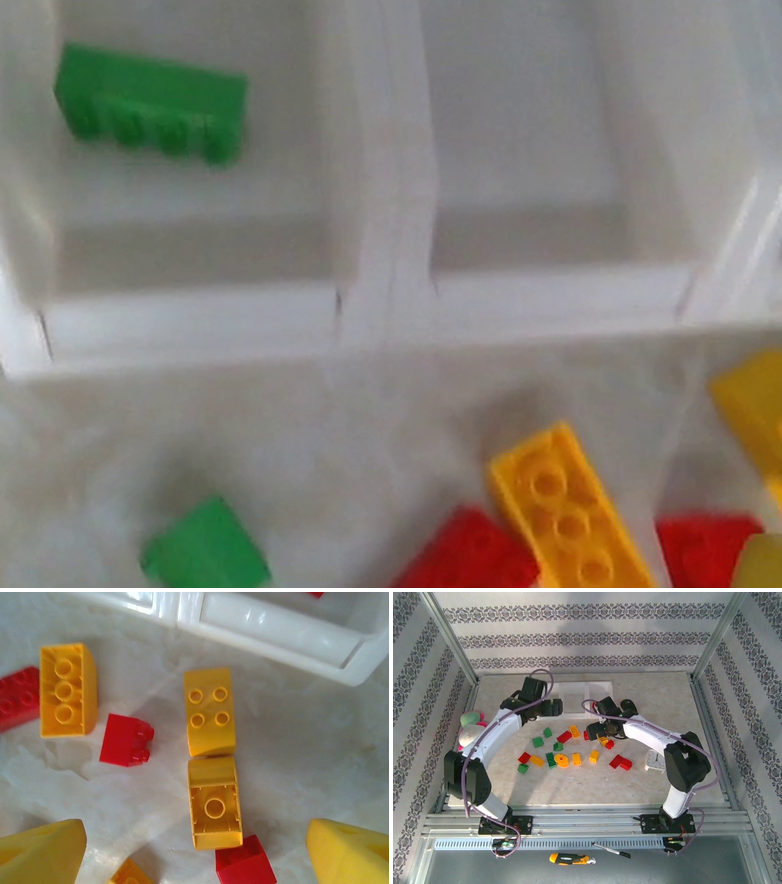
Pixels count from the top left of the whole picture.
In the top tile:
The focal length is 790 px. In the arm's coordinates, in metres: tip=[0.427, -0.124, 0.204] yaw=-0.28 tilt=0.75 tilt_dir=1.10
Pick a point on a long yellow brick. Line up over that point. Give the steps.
Long yellow brick: pixel (569, 498)
Spot straight below the gripper: (247, 531)
Error right in the image ≈ 0.113 m
Error up in the image ≈ 0.011 m
Image right, in the arm's axes = (cos(yaw), sin(yaw)) = (cos(-0.28), sin(-0.28)) = (0.961, -0.276)
Image up, in the arm's axes = (-sin(yaw), cos(yaw)) = (0.276, 0.961)
Move = error right · image right + error up · image up = 0.113 · (0.961, -0.276) + 0.011 · (0.276, 0.961) = (0.112, -0.021) m
Target = tip + move = (0.427, -0.124) + (0.112, -0.021) = (0.539, -0.145) m
Length of the move = √(0.112² + (-0.021)²) = 0.114 m
Lined up to begin with (within 0.02 m)? 0.114 ≥ 0.02, so no
